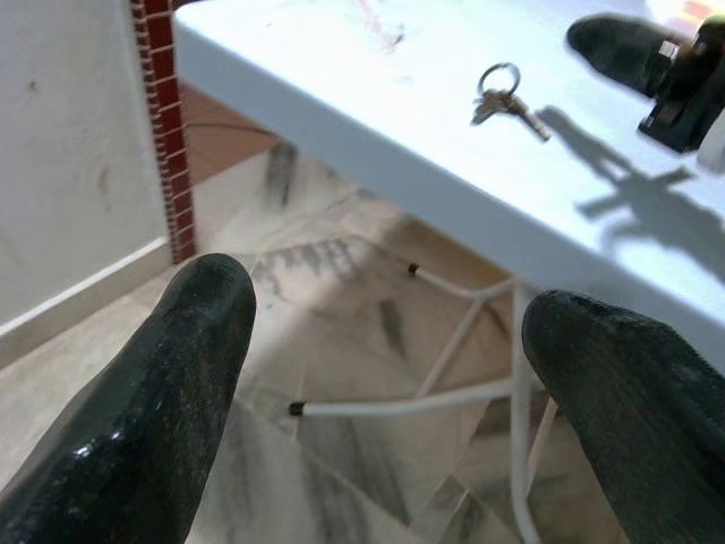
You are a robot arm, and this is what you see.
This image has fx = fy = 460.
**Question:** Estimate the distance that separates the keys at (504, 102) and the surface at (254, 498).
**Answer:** 758mm.

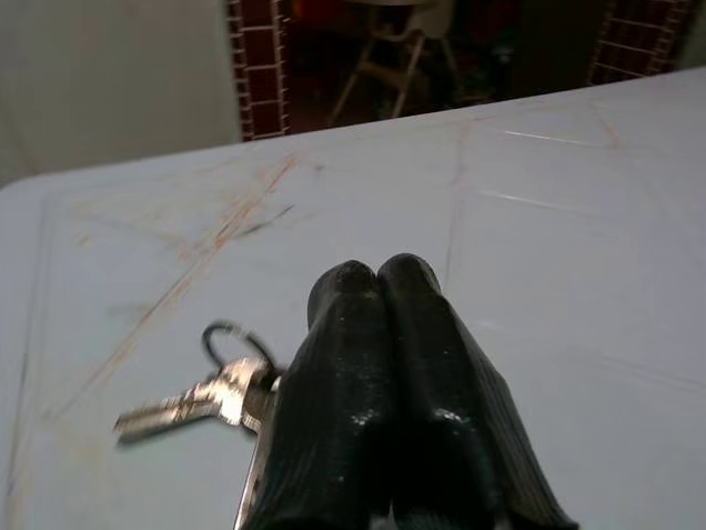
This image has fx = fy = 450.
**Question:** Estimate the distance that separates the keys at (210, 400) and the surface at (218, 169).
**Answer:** 176mm.

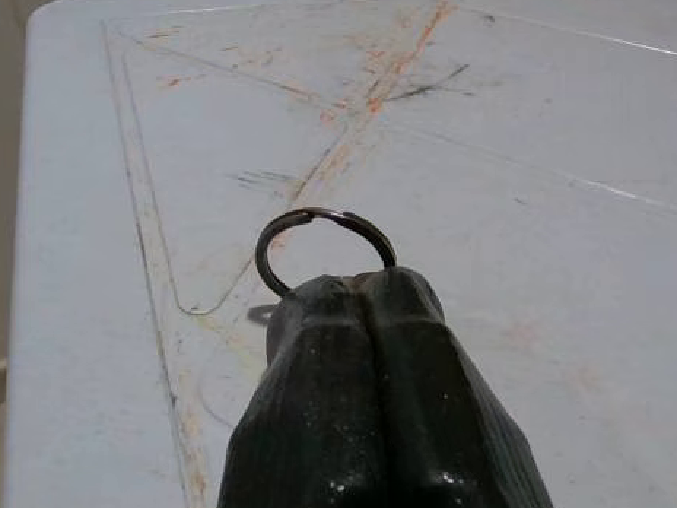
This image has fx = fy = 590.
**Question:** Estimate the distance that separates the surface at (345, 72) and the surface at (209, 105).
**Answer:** 51mm.

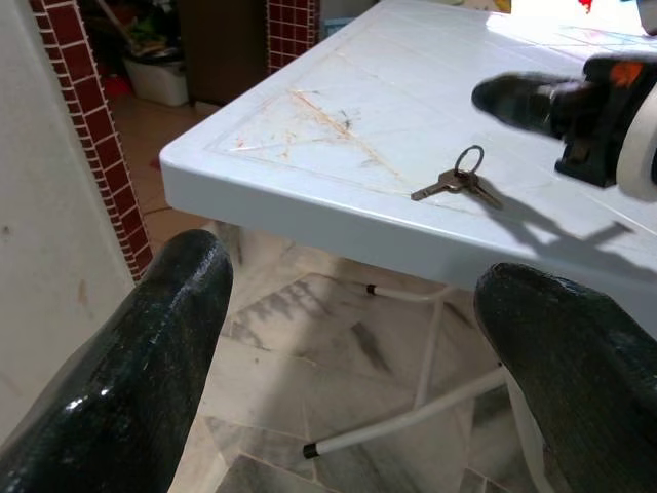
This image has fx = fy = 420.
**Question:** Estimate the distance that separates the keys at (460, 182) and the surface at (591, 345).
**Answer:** 256mm.

